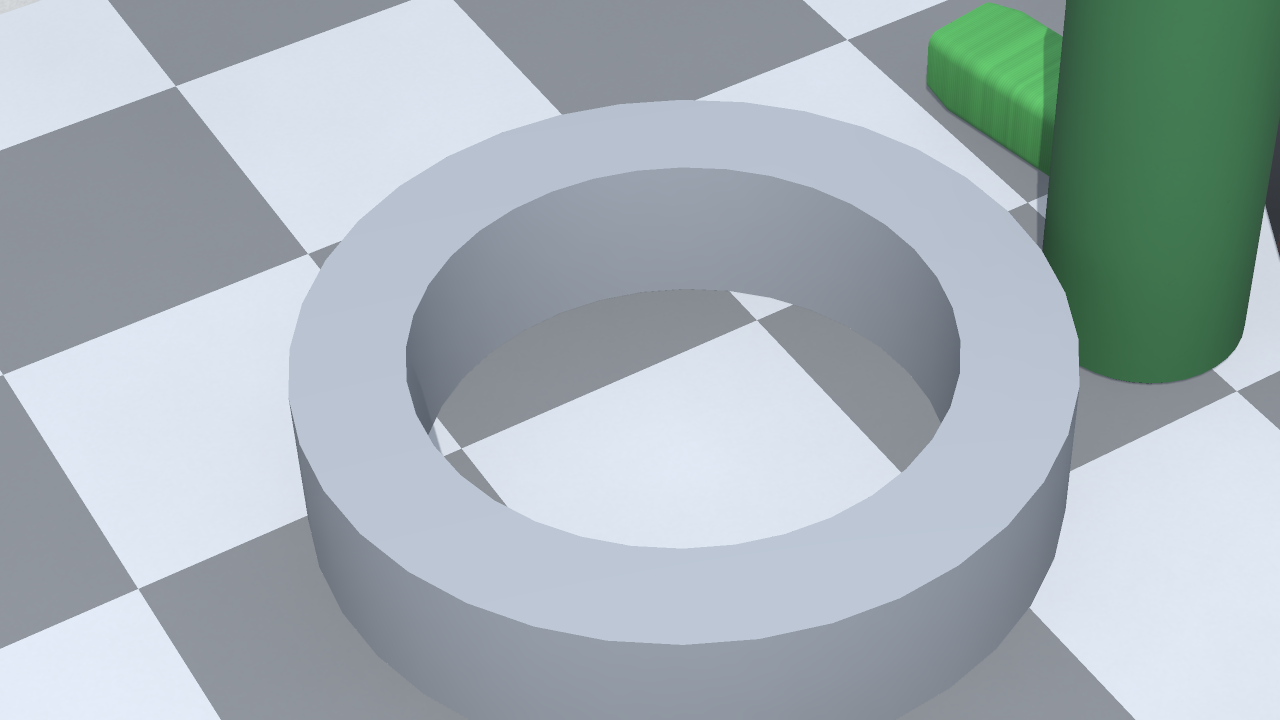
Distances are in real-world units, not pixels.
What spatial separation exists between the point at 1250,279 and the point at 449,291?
0.12 meters

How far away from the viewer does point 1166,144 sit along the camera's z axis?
0.37 metres

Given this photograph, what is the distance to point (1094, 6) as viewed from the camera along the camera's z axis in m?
0.37

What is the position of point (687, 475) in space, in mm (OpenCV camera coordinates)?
(7, 16, 394)

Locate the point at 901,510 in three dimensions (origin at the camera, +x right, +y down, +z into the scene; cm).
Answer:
(3.4, 1.9, 35.5)

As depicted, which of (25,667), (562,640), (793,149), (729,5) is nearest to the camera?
(562,640)

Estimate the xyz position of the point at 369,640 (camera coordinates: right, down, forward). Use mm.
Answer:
(-36, 38, 371)

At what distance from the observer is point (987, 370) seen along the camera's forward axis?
0.37 m

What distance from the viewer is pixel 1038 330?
37.9cm

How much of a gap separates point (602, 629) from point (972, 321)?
7.4 centimetres

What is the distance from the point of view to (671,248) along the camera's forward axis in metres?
0.42

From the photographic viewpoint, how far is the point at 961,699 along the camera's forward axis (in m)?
0.36

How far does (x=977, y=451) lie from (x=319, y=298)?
9.5 cm

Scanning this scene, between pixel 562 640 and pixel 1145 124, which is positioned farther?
pixel 1145 124

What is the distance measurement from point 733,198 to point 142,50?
120 mm

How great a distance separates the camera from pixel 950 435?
364 millimetres

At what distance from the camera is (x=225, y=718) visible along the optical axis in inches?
14.33

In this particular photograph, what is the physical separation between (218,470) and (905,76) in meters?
0.14

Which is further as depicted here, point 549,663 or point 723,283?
point 723,283

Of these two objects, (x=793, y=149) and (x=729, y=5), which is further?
(x=729, y=5)

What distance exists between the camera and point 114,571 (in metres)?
0.38

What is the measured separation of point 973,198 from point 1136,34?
0.146ft

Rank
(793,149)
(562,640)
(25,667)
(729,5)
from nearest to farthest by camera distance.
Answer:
(562,640) < (25,667) < (793,149) < (729,5)
